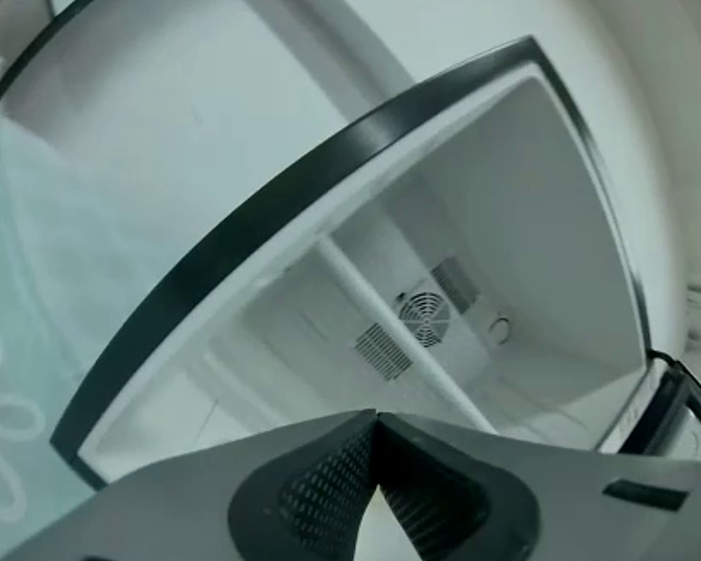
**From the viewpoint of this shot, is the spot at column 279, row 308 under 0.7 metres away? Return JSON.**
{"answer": true}

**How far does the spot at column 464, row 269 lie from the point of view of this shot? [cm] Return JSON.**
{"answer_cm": 35.4}

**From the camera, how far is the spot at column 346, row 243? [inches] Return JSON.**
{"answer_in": 12.8}

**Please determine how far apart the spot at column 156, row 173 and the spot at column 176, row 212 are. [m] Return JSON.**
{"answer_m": 0.106}

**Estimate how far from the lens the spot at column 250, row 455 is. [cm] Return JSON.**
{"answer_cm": 6.8}

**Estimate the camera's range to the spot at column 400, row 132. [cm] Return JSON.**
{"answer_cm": 11.9}

